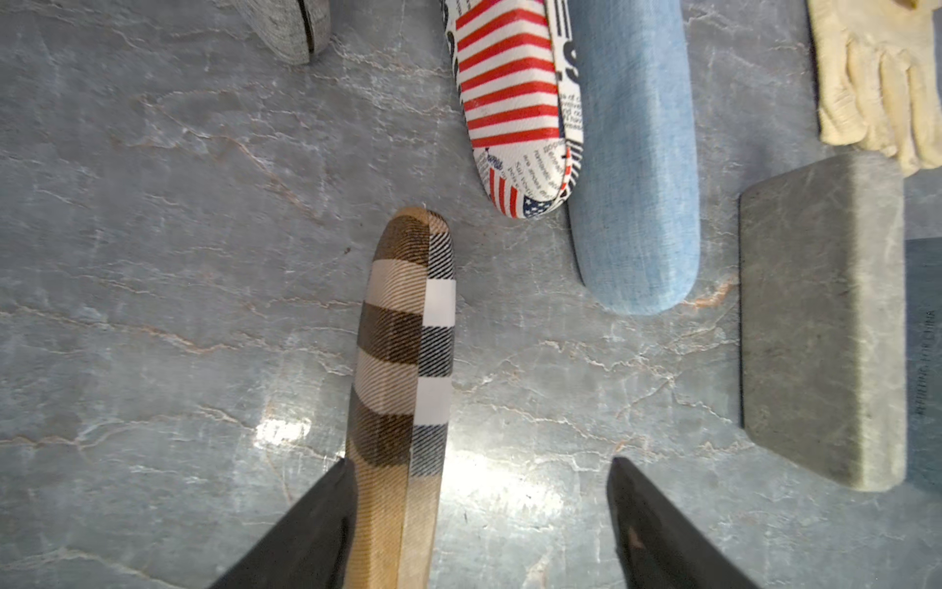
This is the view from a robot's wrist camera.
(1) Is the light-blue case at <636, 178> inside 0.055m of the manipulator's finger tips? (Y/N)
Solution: N.
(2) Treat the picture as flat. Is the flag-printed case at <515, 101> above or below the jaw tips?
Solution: Above.
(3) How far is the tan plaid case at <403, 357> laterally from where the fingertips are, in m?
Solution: 0.024m to the left.
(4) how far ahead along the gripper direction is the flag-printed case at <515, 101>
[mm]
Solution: 87mm.
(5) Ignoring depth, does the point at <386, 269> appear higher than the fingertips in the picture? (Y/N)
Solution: Y.
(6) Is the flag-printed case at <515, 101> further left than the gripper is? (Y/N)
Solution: N.
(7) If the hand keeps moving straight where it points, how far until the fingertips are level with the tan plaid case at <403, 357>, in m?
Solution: 0.029m.
